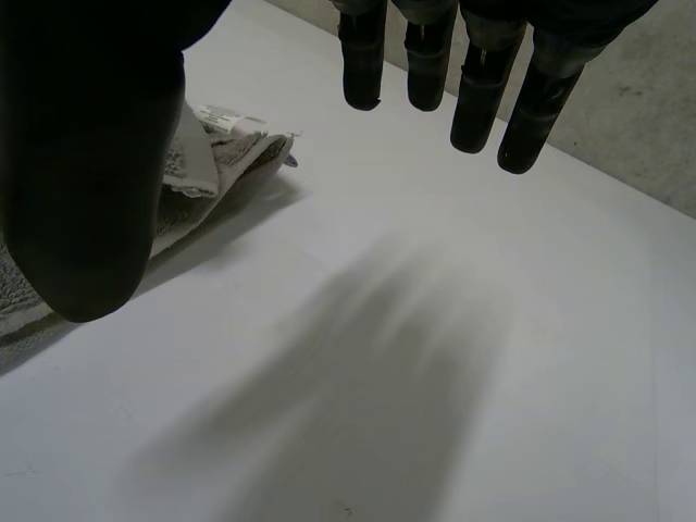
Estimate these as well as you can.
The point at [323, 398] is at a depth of one hundred ninety-five millimetres.
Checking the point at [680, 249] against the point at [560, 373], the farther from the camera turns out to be the point at [680, 249].
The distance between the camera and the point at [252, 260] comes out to two hundred forty-six millimetres.
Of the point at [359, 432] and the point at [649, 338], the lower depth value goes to the point at [359, 432].
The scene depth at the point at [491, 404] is two hundred twenty millimetres.
